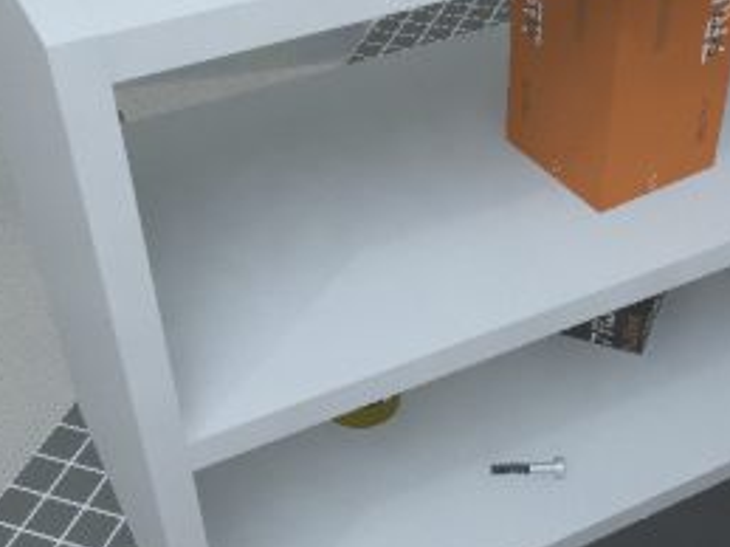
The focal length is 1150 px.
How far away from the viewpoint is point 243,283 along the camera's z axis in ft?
1.505

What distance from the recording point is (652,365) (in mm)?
630

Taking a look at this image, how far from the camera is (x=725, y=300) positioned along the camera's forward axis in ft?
2.193

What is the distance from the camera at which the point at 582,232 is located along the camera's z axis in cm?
47.5

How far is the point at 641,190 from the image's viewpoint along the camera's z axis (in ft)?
1.605

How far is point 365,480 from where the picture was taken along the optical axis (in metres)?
0.576

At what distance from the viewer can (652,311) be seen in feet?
2.075

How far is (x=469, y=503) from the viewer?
561mm

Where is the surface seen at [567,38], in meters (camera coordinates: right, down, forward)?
(0.082, -0.094, 0.460)

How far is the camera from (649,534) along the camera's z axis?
21.99 inches
